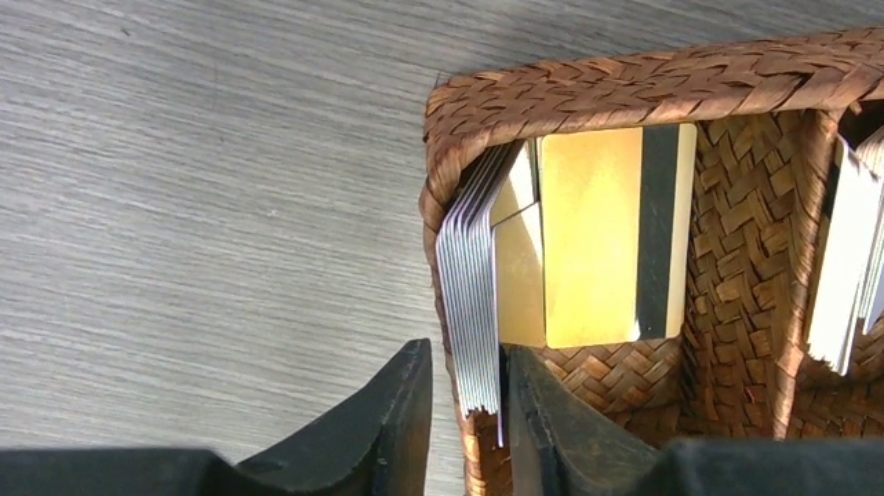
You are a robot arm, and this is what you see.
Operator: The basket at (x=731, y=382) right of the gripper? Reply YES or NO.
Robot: YES
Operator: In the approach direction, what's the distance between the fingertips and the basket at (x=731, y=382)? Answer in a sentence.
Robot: The forward offset of the basket at (x=731, y=382) from the gripper's fingertips along the gripper's axis is 0.021 m.
